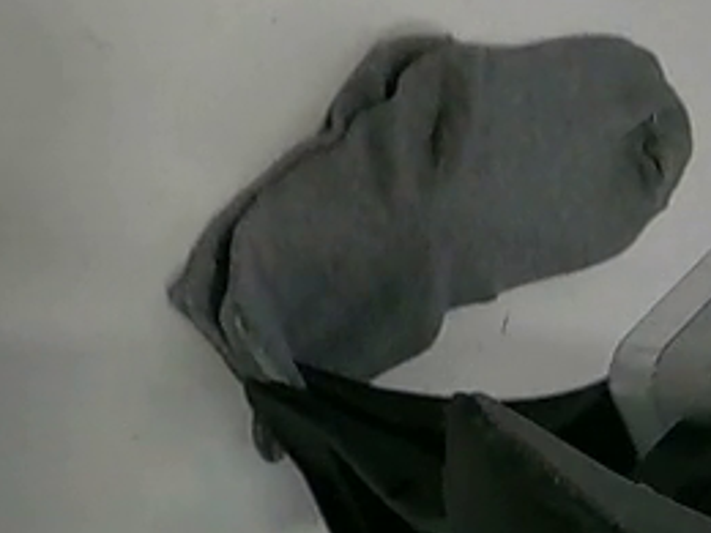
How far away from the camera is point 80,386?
0.902 feet

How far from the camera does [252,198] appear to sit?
1.013ft

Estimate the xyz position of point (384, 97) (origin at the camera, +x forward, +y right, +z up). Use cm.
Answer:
(34.1, 0.8, 5.3)

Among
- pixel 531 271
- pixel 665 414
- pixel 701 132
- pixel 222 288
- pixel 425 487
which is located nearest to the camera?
pixel 665 414

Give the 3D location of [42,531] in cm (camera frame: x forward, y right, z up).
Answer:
(27.4, -8.3, -7.1)

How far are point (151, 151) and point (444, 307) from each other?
142 millimetres

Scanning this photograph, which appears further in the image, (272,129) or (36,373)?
(272,129)

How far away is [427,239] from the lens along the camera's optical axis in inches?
14.37

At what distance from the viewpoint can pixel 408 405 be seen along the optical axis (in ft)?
0.938

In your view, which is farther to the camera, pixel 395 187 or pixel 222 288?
pixel 395 187

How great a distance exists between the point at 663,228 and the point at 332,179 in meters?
0.216

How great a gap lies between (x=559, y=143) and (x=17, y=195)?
230 mm

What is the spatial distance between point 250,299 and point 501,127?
0.424 feet

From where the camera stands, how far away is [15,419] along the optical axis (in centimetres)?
26.1

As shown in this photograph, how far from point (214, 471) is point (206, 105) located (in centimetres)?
10.9

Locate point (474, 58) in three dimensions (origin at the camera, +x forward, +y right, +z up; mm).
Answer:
(367, 38, 69)

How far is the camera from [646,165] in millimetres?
471

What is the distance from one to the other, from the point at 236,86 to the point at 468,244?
122mm

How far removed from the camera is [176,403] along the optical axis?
0.301m

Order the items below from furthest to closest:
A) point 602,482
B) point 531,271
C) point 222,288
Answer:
point 531,271, point 222,288, point 602,482

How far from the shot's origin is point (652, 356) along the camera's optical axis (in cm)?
18.3

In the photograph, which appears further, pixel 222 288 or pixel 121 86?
pixel 222 288

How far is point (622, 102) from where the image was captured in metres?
0.446
